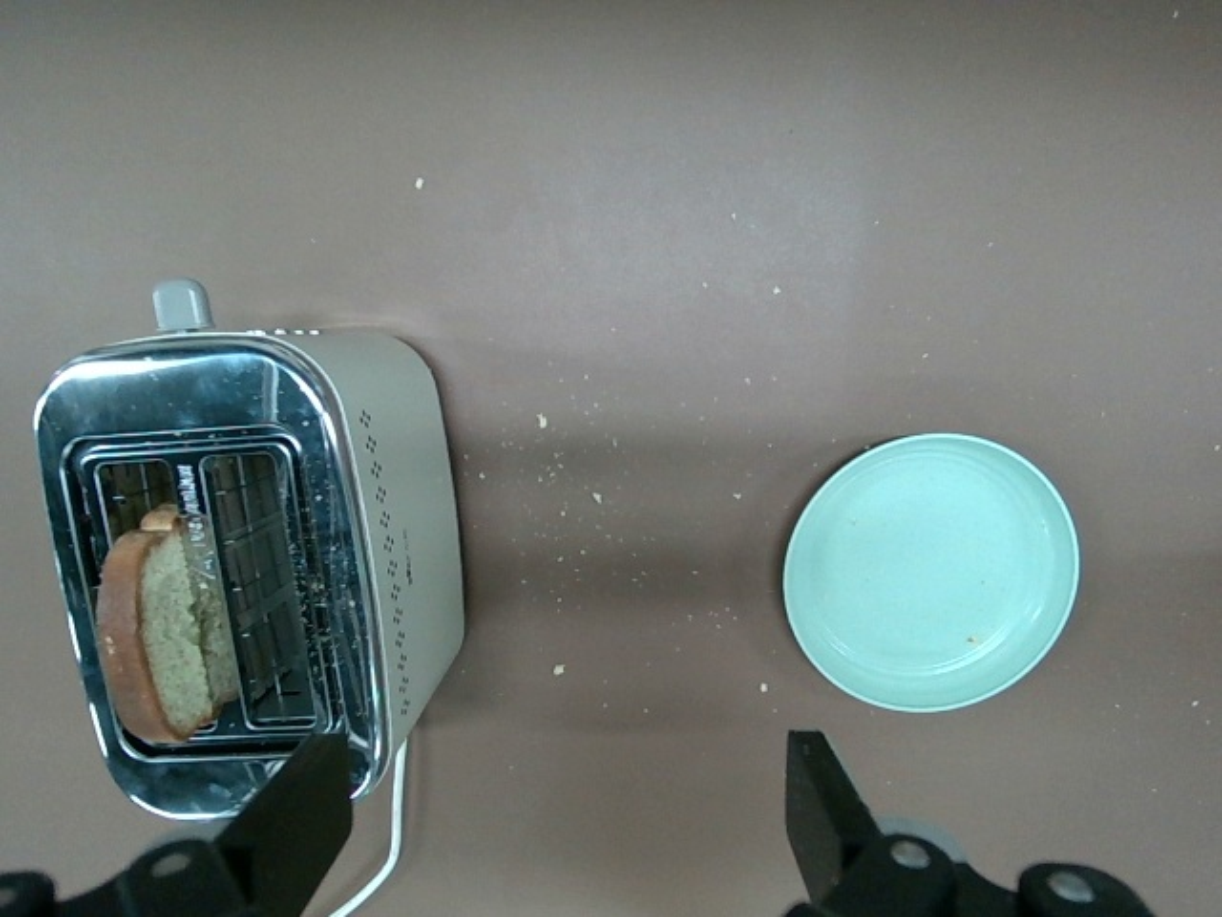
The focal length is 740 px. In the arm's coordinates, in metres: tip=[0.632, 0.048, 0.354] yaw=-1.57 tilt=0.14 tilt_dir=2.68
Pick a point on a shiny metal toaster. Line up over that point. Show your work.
Shiny metal toaster: at (390, 554)
Spot straight below the gripper: (634, 448)
Gap right in the picture ≈ -0.120 m
Gap up in the picture ≈ -0.027 m
Picture right, in the arm's axes = (cos(yaw), sin(yaw)) = (cos(-1.57), sin(-1.57)) = (0.001, -1.000)
Picture up, in the arm's axes = (-sin(yaw), cos(yaw)) = (1.000, 0.001)
Move = gap right × picture right + gap up × picture up = -0.120 × (0.001, -1.000) + (-0.027) × (1.000, 0.001) = (-0.027, 0.120) m
Goal = tip + move = (0.632, 0.048) + (-0.027, 0.120) = (0.605, 0.168) m
Length of the move = √((-0.027)² + 0.120²) = 0.123 m
Lined up to begin with (within 0.02 m)? 0.123 ≥ 0.02, so no
